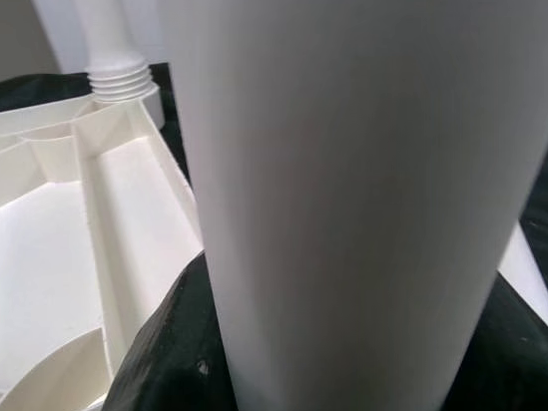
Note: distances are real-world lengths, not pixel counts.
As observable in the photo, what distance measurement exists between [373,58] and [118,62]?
417mm

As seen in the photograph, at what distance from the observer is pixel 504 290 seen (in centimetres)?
6.3

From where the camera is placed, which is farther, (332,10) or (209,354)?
(209,354)

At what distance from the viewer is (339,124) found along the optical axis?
0.042 m

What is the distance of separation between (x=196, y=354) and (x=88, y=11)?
42.4 cm

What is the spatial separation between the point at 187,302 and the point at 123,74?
0.376m

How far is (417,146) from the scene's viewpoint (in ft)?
0.140

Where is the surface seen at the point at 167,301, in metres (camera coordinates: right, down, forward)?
(-0.018, 0.016, 0.067)

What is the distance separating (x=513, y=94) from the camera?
0.137 ft

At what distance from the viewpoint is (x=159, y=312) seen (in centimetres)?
6.6

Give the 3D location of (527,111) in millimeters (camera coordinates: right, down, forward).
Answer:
(28, -10, 44)

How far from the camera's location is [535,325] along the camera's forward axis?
0.059 meters

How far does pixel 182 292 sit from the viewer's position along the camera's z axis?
67mm

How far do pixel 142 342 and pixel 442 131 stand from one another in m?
0.052

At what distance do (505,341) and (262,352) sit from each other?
3.5cm

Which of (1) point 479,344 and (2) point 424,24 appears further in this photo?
(1) point 479,344

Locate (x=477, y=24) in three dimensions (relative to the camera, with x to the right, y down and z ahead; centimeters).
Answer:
(1.9, -1.7, 3.8)

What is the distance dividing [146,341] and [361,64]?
5.0 cm

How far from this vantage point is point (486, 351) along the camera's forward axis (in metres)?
0.057

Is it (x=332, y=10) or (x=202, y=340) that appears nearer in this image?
(x=332, y=10)

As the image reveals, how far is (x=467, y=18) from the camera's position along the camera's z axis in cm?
3.7
